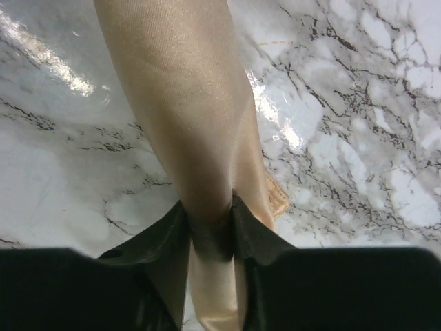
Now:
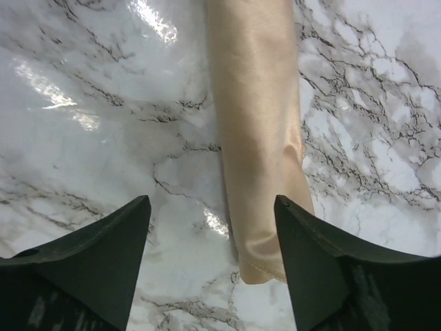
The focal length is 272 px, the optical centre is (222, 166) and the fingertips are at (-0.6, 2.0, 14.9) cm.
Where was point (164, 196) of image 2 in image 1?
[121, 237]
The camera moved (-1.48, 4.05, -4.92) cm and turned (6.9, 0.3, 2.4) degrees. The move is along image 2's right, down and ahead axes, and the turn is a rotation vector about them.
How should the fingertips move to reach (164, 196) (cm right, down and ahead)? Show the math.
Same point in image 1: (121, 237)
Lens distortion: small
Without the rotation = (121, 237) rotated by (-6.9, -0.3, -2.4) degrees = (119, 278)
Disparity in y = 278 - 196 = 82 px
Pixels from centre = 278 - 166 = 112 px
Depth = (focal length × move down - pixels from centre × move ahead) / disparity = (272 × 4.05 - 112 × (-4.92)) / 82 = (1101.6 - (-551.04)) / 82 = 1652.64 / 82 = 20.2 cm
Right of the camera = (x - centre x) × depth / focal length = (164 - 222) × 20.2 / 272 = -4.3 cm
Down from the camera = (y - centre y) × depth / focal length = (196 - 166) × 20.2 / 272 = 2.2 cm
From the fingertips = (right, down, depth) - fingertips = (-4.3, 2.2, 20.2) - (-0.6, 2.0, 14.9) = (-3.7, 0.2, 5.3) cm
Between the fingers? no
